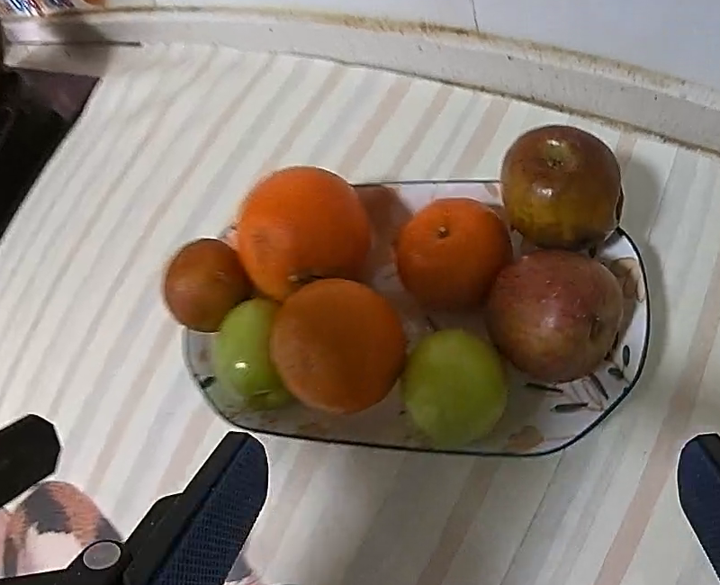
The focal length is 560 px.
1. What's the distance from my viewpoint to the oval patterned plate at (633, 360)?
Approx. 9.8 in
2. Quick check: how far is the point at (67, 463) from the oval patterned plate at (633, 360)?
Approx. 15.7 in
3. How far from the camera would you say the point at (157, 43) is?
Approx. 22.1 in
4. Need depth of the point at (232, 495) from the camera.
Approx. 4.0 in
